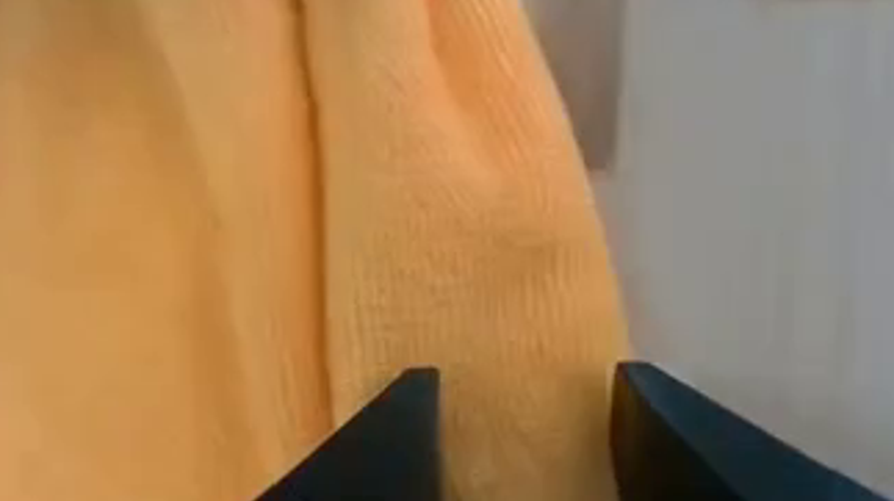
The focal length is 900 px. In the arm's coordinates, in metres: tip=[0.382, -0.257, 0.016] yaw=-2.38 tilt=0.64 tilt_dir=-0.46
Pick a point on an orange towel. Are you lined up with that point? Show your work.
Orange towel: at (142, 184)
Going straight down, the gripper lands at: (527, 410)
Error right in the picture ≈ -0.065 m
Error up in the picture ≈ 0.038 m
Picture right, in the arm's axes = (cos(yaw), sin(yaw)) = (cos(-2.38), sin(-2.38)) = (-0.724, -0.690)
Picture up, in the arm's axes = (-sin(yaw), cos(yaw)) = (0.690, -0.724)
Move = error right × picture right + error up × picture up = -0.065 × (-0.724, -0.690) + 0.038 × (0.690, -0.724) = (0.073, 0.017) m
Goal = tip + move = (0.382, -0.257) + (0.073, 0.017) = (0.455, -0.240) m
Length of the move = √(0.073² + 0.017²) = 0.075 m
Lined up (within 0.02 m)? 0.075 ≥ 0.02, so no
